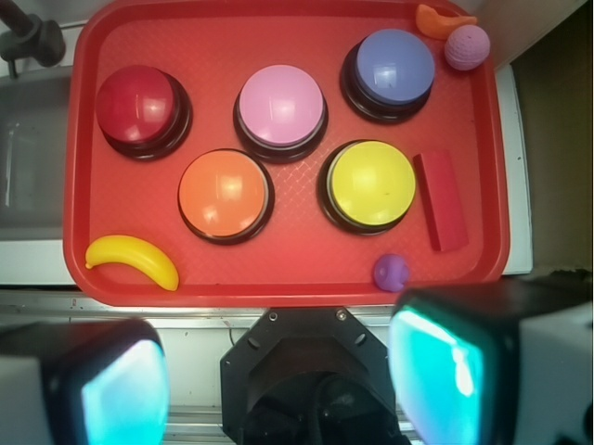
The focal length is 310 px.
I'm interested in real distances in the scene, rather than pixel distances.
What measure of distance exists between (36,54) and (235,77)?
0.205m

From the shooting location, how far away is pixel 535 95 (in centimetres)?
29.0

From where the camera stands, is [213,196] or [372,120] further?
[372,120]

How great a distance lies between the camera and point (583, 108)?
0.774 ft

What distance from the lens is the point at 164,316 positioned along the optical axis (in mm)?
281

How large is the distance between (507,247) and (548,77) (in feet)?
0.573

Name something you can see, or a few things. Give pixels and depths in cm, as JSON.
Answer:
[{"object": "dark red button", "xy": [137, 104], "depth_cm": 25.5}, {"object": "blue-violet button", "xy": [394, 68], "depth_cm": 25.8}, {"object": "yellow button", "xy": [371, 184], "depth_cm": 25.0}, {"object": "orange button", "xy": [224, 192], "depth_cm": 24.8}, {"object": "yellow plastic banana", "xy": [133, 260], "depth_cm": 26.2}, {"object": "small purple toy", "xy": [390, 271], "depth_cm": 25.7}]

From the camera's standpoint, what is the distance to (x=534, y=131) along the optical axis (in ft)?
0.969

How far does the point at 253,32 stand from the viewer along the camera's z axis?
29.4cm

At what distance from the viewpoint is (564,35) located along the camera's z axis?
243 mm

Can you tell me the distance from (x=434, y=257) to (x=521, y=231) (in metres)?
0.103

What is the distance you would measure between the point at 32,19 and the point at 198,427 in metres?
0.428

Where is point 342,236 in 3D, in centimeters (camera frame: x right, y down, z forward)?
(5.7, 0.9, 28.6)

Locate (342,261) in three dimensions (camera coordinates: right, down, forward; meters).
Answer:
(0.056, 0.033, 0.285)

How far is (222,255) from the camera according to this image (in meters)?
0.284

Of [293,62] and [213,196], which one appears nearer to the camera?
[213,196]

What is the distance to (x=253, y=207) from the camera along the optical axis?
0.824 feet
